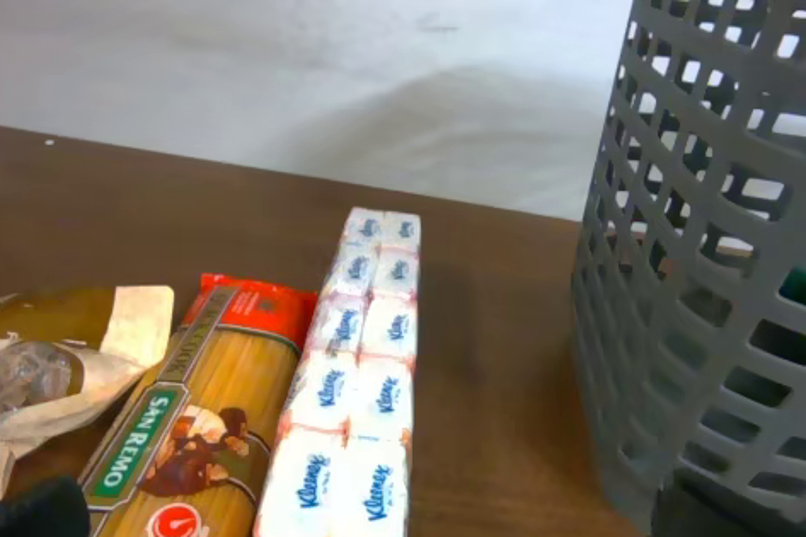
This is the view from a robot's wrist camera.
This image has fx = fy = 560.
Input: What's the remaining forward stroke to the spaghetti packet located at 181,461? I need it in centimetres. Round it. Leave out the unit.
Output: 13
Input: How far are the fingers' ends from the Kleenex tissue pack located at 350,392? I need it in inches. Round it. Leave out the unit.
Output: 6
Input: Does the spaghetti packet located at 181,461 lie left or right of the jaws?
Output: left
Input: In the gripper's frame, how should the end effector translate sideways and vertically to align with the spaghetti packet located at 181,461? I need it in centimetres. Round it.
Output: left 9, down 10
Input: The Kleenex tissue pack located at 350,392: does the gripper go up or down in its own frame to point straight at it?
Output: down
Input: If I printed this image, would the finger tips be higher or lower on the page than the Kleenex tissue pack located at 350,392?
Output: lower
